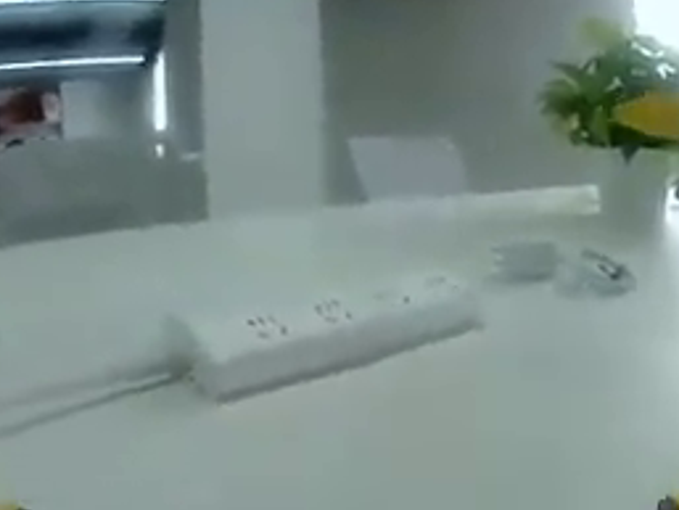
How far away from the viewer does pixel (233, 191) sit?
2.876 m.

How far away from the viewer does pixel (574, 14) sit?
2.111 m.

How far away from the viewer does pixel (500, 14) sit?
2.436 m.

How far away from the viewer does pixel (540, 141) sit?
2.381 m.

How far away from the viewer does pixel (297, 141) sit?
3.078 m.

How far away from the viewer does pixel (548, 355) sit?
0.327 m.

